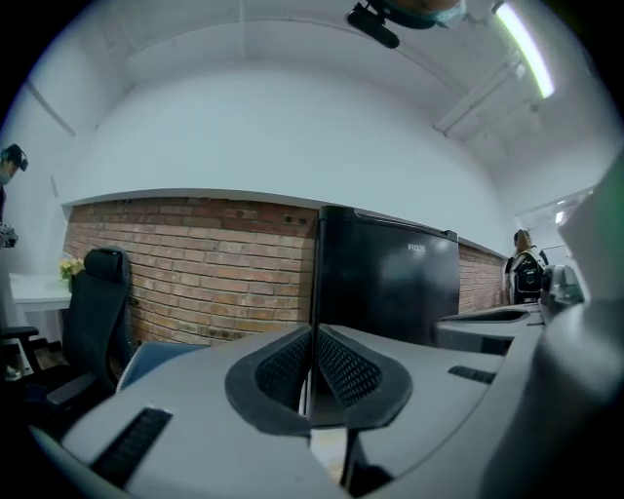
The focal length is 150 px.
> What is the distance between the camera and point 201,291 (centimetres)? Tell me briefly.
Point 201,291 has a depth from the camera of 58.6cm.
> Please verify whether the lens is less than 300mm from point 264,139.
no
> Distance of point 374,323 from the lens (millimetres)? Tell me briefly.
Measured from the camera, point 374,323 is 248mm away.
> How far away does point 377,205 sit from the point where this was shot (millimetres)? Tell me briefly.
Along the camera's viewing axis, point 377,205 is 700mm out.
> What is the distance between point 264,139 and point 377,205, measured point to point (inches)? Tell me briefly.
In the real scene, point 264,139 and point 377,205 are separated by 26.4in, point to point.
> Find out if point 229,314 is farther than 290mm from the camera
yes
